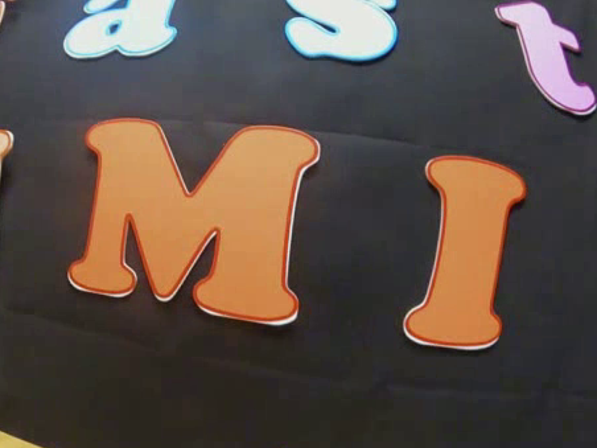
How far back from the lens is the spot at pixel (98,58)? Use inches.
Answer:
25.9
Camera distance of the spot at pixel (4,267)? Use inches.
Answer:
24.1
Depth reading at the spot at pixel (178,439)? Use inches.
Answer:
22.9
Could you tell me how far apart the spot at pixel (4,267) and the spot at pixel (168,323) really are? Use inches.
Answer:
13.0
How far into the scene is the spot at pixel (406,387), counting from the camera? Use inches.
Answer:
22.9
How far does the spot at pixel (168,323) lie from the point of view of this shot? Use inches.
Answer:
23.5
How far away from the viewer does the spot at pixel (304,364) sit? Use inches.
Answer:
23.1
